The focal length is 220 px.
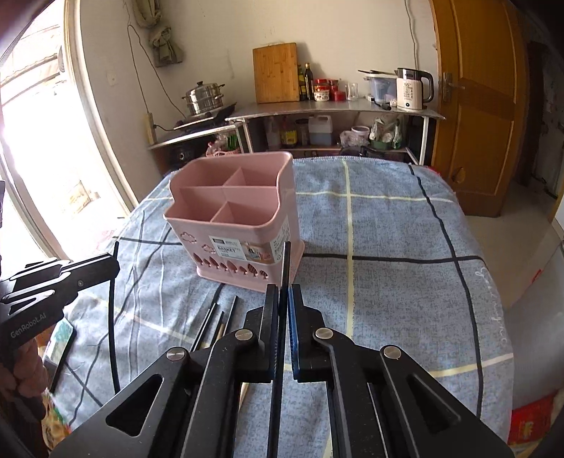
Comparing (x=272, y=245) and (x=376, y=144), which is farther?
(x=376, y=144)

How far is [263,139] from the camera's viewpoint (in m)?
1.406

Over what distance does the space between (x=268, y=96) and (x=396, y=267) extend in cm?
145.5

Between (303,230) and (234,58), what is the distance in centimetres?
155.8

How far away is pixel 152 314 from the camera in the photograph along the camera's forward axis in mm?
256

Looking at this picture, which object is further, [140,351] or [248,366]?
[140,351]

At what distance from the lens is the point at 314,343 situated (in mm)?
76

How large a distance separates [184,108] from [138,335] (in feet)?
5.905

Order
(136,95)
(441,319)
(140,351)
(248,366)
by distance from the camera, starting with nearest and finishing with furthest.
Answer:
(248,366) < (441,319) < (140,351) < (136,95)

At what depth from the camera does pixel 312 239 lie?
32.4 centimetres

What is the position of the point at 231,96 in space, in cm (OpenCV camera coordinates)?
(-37.5, -100.7, 140.6)

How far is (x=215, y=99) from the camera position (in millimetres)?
1192

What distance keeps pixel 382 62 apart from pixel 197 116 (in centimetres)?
126.8

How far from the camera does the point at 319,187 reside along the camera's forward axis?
433mm

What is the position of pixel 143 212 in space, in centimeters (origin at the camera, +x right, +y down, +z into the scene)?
(-35.4, -4.5, 48.2)

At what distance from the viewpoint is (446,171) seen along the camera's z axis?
1.091 meters

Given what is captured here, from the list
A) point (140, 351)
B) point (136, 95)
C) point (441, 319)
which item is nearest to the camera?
point (441, 319)

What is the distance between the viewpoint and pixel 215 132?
113.0cm

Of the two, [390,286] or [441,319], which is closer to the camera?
[441,319]

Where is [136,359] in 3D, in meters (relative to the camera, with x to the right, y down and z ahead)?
(-0.191, 0.170, 0.202)

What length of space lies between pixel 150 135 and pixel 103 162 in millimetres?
388

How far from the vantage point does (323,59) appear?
1.120m

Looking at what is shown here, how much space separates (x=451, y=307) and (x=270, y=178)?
27.7cm
